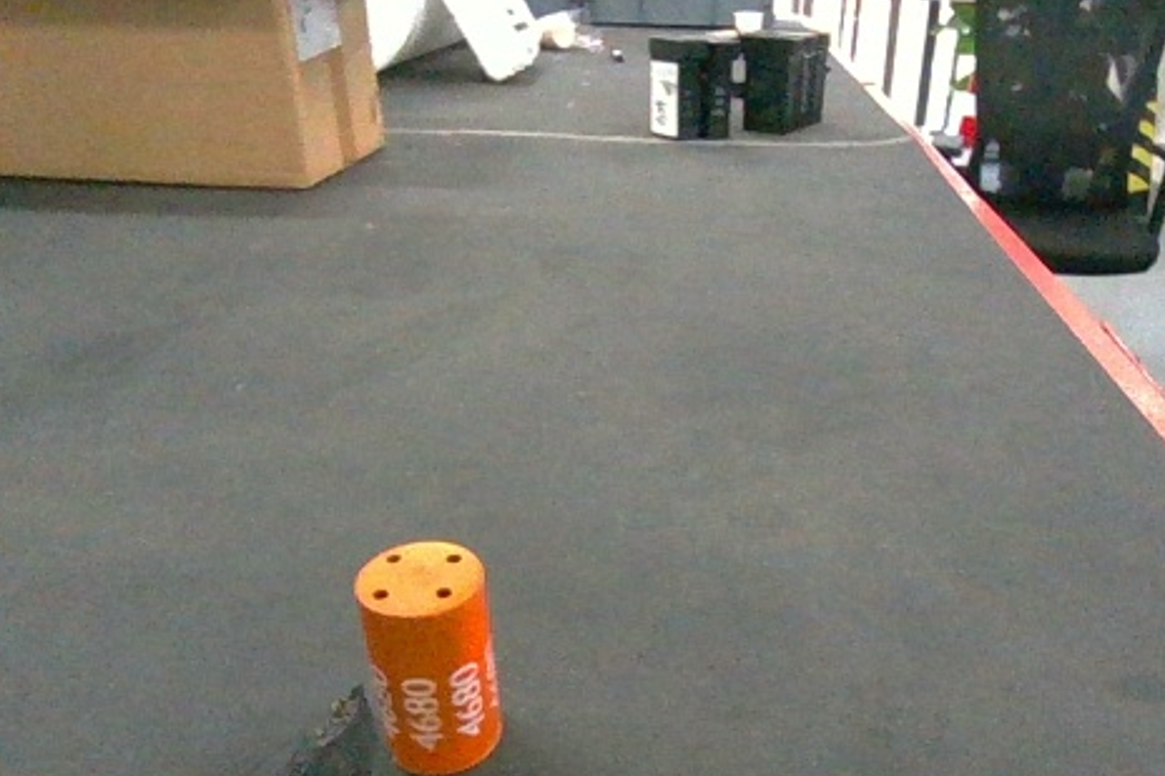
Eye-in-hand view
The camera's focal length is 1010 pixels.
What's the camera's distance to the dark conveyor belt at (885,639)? 46.8 cm from the camera.
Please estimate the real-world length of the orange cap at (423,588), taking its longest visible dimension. Estimated 9.0 cm.
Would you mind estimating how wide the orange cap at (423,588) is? About 4.1 cm across.
